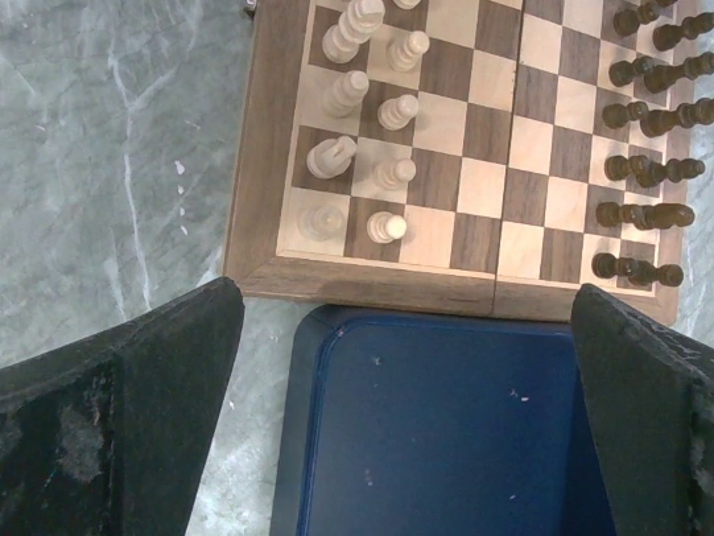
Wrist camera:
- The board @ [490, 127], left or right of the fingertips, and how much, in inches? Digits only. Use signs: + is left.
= -1.6
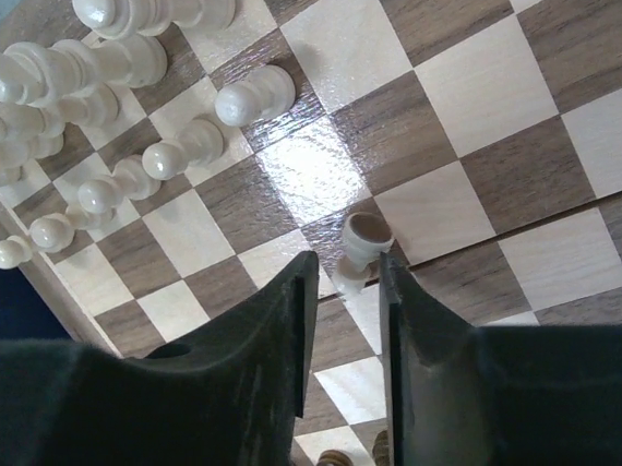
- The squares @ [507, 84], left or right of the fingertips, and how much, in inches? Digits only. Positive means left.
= -1.7
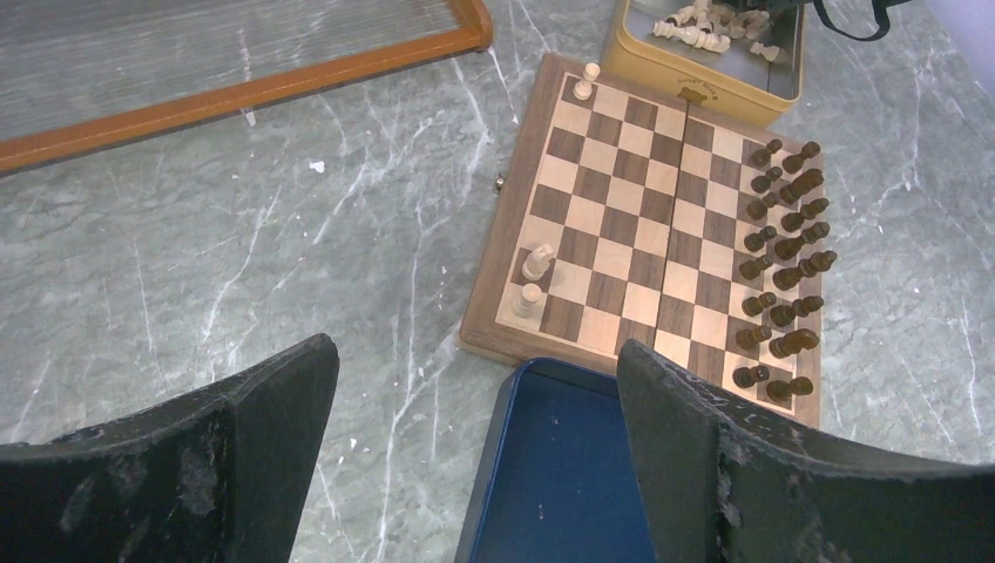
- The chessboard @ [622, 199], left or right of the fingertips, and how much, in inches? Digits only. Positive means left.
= -4.3
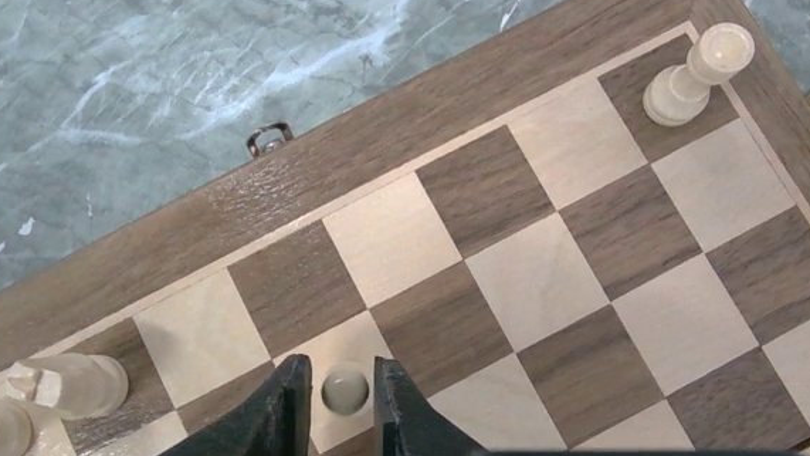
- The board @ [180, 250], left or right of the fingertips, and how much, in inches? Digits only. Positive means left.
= 1.9
